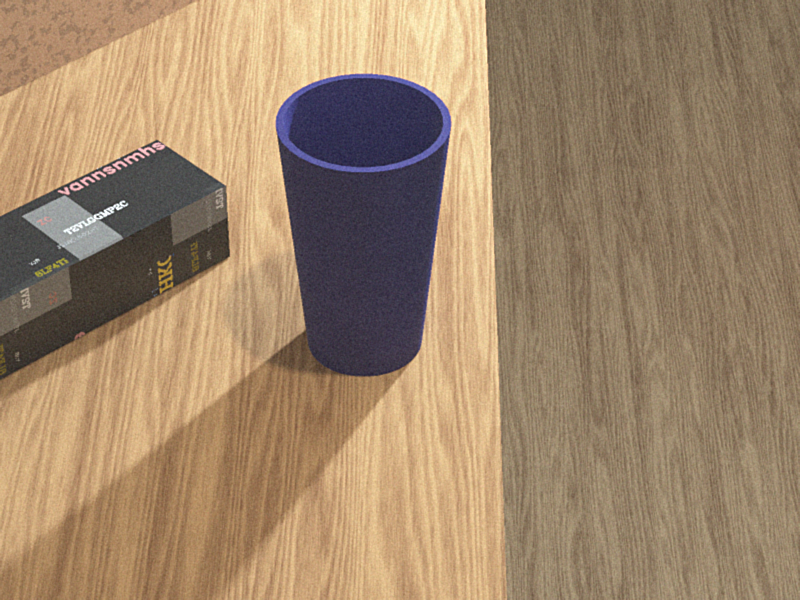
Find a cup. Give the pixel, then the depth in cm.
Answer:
[364,214], 80.6 cm

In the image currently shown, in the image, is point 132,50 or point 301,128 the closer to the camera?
point 301,128

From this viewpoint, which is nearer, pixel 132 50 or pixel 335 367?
pixel 335 367

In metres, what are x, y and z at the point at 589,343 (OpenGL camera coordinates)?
(0.201, -0.046, -2.345)

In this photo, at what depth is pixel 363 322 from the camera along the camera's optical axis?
844 mm

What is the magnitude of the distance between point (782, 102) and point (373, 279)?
195.3cm

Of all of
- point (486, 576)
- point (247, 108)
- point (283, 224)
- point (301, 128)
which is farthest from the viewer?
point (247, 108)

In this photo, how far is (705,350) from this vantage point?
233.7 cm

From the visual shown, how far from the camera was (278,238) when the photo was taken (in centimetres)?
93.4

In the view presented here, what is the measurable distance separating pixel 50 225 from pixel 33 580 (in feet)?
0.533

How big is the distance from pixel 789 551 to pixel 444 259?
1.259 meters

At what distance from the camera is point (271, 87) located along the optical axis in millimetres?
1025

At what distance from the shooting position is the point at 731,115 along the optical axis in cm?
268.5

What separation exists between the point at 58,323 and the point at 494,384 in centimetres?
17.3

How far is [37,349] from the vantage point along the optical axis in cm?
86.7

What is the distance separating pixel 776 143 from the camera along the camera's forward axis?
103.90 inches

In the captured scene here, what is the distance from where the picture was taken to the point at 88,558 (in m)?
0.786

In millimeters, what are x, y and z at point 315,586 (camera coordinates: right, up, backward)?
(-30, -100, -776)
